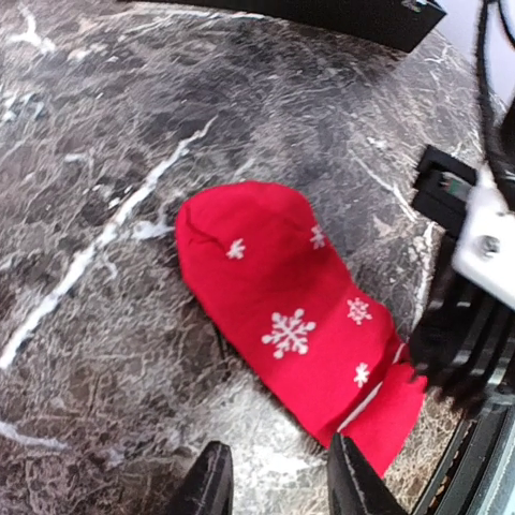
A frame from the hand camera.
**Question:** Give the 3D coordinates of the red sock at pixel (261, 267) relative to the camera origin, in m, with the axis convention x right, y down, z forward.
**Answer:** [-0.005, 0.004, 0.172]

